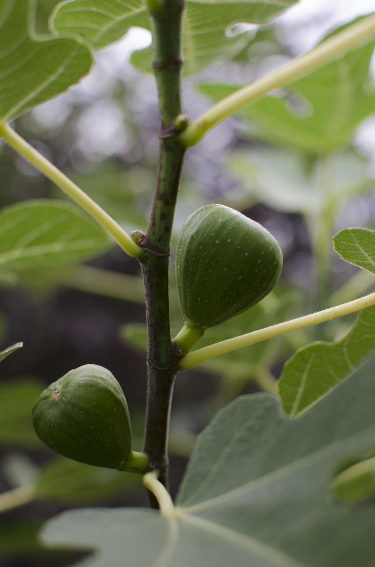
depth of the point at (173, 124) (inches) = 9.7
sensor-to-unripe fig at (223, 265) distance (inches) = 10.0
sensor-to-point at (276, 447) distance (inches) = 10.2
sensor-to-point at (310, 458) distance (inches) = 9.8
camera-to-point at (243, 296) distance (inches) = 10.2
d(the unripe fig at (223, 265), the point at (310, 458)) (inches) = 2.7
